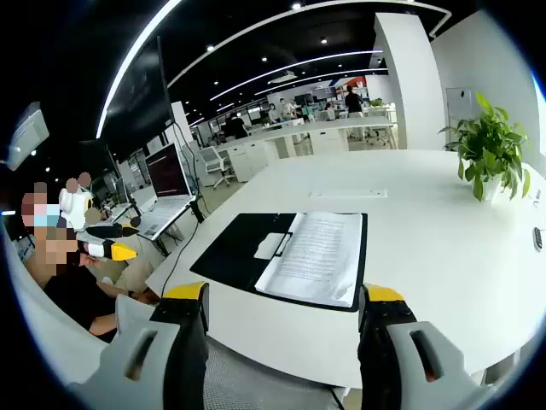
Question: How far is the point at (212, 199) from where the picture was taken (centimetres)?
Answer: 301.6 cm

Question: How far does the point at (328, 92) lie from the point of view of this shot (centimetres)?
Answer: 423.5 cm

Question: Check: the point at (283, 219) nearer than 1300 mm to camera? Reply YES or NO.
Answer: YES

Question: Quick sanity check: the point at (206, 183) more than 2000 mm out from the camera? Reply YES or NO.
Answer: YES

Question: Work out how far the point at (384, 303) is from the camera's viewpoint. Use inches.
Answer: 4.0 in

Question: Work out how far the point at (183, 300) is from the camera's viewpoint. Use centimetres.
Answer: 10.6 cm

